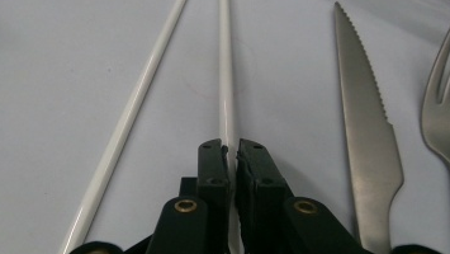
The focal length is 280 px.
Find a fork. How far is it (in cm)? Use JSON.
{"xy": [449, 108], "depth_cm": 12.1}
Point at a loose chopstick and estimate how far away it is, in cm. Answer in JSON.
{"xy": [136, 108], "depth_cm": 14.1}
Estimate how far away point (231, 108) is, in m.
0.135
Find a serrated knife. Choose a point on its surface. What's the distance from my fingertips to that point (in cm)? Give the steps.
Where the fingertips would meet: pixel (223, 157), depth ≈ 11.2 cm
Serrated knife: pixel (368, 127), depth ≈ 12.1 cm
Forward = object depth - fingertip depth = 12.1 - 11.2 = 0.9 cm
Right of the fingertips ≈ 6.5 cm
Down from the fingertips ≈ -1.2 cm
Distance = √(forward² + right² + down²) = √(0.9² + 6.5² + (-1.2)²) = 6.7 cm
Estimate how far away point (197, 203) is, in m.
0.069
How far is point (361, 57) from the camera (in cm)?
13.3
